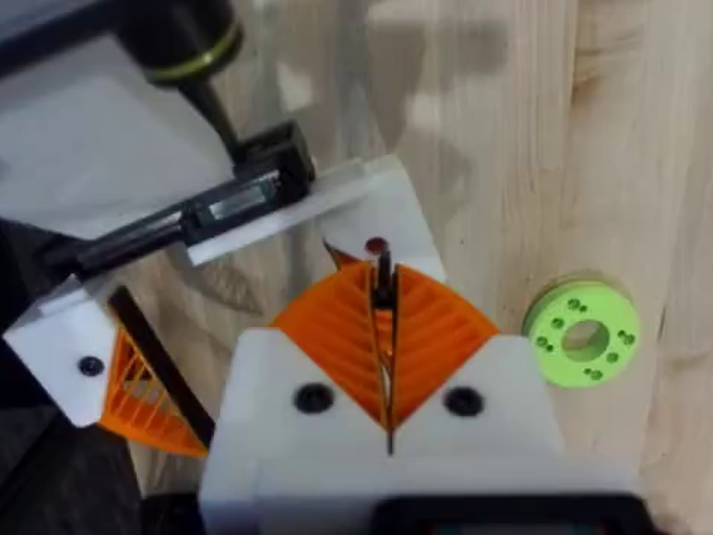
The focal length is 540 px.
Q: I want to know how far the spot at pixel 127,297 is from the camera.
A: Looks like 24.3 cm.
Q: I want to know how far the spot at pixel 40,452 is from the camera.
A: Looks like 35.0 cm.
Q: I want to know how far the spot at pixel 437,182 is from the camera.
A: Looks like 38.9 cm.
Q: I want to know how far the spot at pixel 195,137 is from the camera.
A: Looks like 16.0 cm.
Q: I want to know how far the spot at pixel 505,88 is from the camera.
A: Looks like 36.6 cm.
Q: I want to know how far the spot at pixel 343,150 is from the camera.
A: Looks like 37.9 cm.
